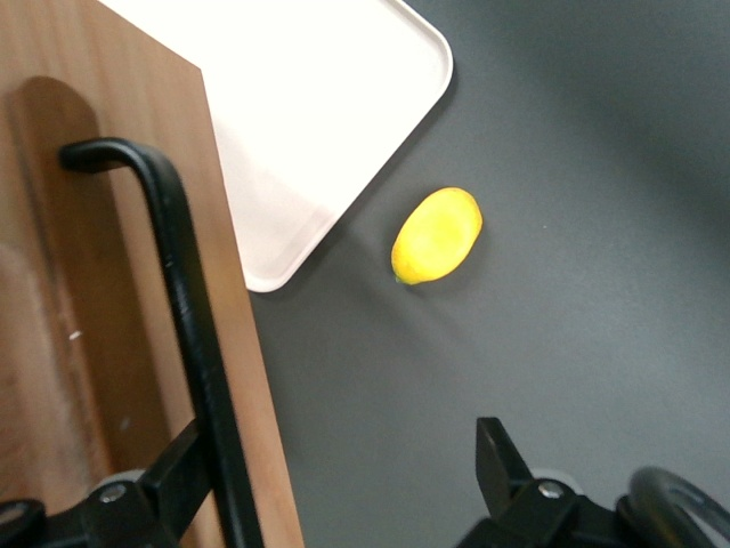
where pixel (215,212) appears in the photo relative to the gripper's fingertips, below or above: above
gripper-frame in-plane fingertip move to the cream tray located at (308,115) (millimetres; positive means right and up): [-45, +160]
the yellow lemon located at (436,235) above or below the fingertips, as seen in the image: above
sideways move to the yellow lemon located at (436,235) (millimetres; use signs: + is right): +59
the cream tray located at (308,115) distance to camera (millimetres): 379
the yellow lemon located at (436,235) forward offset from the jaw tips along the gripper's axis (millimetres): 188
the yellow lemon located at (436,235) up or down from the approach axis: up
